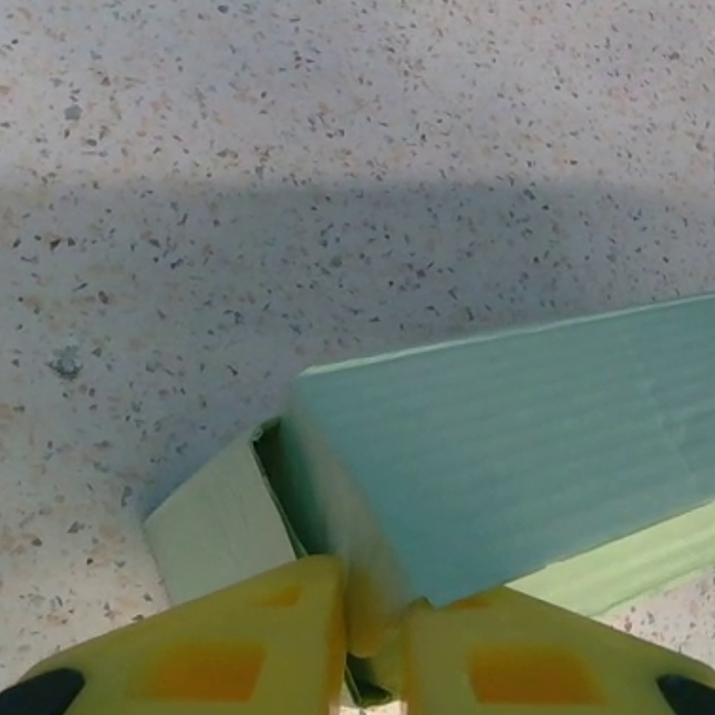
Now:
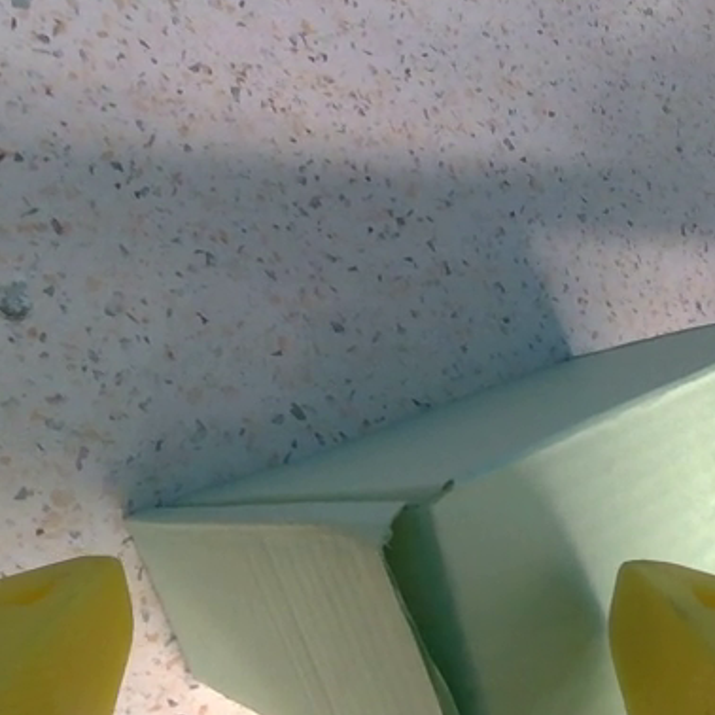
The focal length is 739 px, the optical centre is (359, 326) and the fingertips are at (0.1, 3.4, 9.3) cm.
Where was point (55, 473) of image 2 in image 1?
[103, 510]
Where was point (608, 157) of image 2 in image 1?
[637, 199]
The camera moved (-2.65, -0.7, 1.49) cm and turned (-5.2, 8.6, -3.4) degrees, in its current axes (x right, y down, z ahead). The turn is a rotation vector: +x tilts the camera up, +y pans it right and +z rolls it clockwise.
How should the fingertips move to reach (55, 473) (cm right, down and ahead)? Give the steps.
In image 1: (103, 510)
Lens distortion: small
Without the rotation = (103, 510) rotated by (5.2, -8.6, 3.4) degrees = (-32, 430)
Disparity in x = -32 - 55 = -87 px
Pixels from centre = -32 - 359 = -391 px
Depth = (focal length * move right - pixels from centre * move ahead) / disparity = (739 * (-2.65) - (-391) * 1.49) / (-87) = (-1958.35 - (-582.59)) / (-87) = -1375.76 / (-87) = 15.8 cm
Right of the camera = (x - centre x) * depth / focal length = (55 - 359) * 15.8 / 739 = -6.5 cm
Down from the camera = (y - centre y) * depth / focal length = (473 - 326) * 15.8 / 739 = 3.1 cm
From the fingertips = (right, down, depth) - fingertips = (-6.5, 3.1, 15.8) - (0.1, 3.4, 9.3) = (-6.6, -0.3, 6.5) cm
Between the fingers? no
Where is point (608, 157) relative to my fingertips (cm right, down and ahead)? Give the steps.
In image 1: (637, 199)
Lens distortion: small
Without the rotation = (637, 199) rotated by (5.2, -8.6, 3.4) degrees = (529, 149)
Disparity in x = 529 - 608 = -79 px
Pixels from centre = 529 - 359 = 170 px
Depth = (focal length * move right - pixels from centre * move ahead) / disparity = (739 * (-2.65) - 170 * 1.49) / (-79) = (-1958.35 - 253.3) / (-79) = -2211.65 / (-79) = 28.0 cm
Right of the camera = (x - centre x) * depth / focal length = (608 - 359) * 28.0 / 739 = 9.4 cm
Down from the camera = (y - centre y) * depth / focal length = (157 - 326) * 28.0 / 739 = -6.4 cm
From the fingertips = (right, down, depth) - fingertips = (9.4, -6.4, 28.0) - (0.1, 3.4, 9.3) = (9.3, -9.8, 18.7) cm
Between the fingers? no
